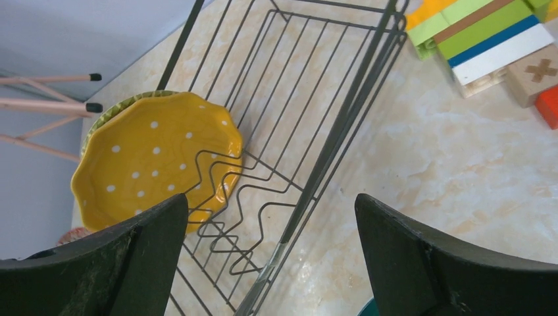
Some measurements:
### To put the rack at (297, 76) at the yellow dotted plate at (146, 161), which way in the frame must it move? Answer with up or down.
down

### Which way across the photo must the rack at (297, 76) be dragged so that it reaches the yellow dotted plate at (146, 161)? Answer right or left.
left

